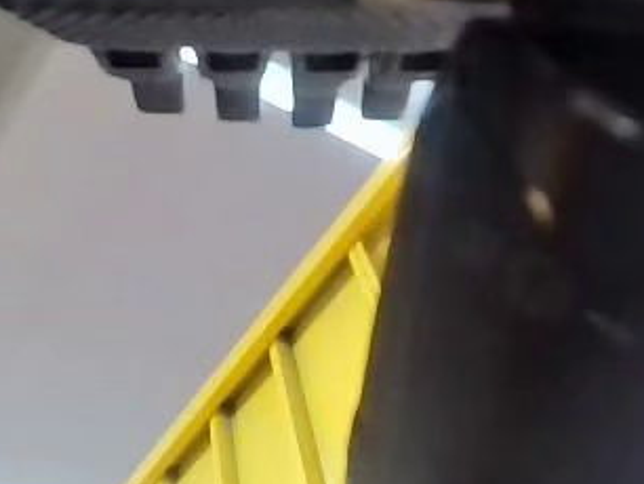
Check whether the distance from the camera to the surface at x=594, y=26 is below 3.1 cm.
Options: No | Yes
No
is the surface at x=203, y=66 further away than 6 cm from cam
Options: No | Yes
Yes
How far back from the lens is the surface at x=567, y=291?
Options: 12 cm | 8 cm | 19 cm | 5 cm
5 cm
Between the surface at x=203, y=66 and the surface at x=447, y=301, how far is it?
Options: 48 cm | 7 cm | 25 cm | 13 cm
7 cm
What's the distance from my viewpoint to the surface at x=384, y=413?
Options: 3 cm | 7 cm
7 cm
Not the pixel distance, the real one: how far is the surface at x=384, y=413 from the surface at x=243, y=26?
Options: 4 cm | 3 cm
4 cm
